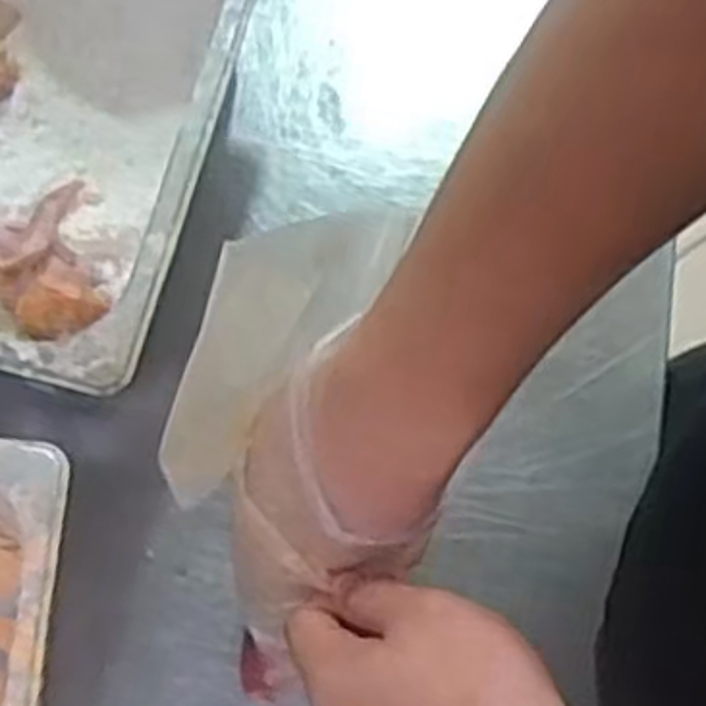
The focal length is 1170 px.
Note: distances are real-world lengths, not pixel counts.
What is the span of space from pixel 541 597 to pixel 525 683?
0.262 metres

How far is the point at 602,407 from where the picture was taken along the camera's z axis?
0.690 m

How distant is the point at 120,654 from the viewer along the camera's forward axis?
646mm

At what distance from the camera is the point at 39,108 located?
72.1 centimetres

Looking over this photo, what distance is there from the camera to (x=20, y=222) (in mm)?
696

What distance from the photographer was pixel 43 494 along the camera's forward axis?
1.715 ft

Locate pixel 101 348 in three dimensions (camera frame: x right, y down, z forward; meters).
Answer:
(-0.118, -0.002, 0.546)

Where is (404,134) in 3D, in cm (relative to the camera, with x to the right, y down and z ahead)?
(3.1, -13.6, 76.0)

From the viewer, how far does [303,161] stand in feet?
2.458

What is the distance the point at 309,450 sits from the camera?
0.456m

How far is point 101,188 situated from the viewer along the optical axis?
28.24 inches

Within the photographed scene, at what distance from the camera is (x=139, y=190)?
70.7 cm

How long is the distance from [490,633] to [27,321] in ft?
1.163

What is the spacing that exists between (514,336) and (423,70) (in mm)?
402

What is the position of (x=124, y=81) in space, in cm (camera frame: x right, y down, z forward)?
(-14.3, -16.7, 74.4)
